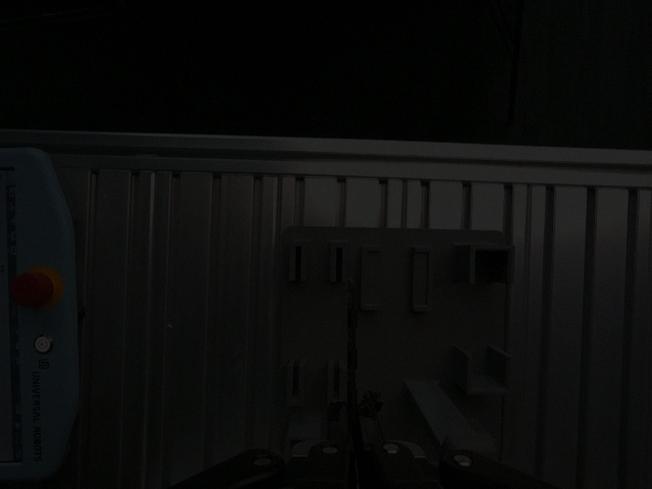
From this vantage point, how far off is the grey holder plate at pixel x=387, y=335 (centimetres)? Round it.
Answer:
37
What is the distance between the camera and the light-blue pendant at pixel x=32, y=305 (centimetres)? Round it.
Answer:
33
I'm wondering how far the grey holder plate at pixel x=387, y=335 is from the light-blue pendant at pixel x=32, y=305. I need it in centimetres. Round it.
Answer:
31
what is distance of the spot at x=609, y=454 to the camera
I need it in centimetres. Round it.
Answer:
38
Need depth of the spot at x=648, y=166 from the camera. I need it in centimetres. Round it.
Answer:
38
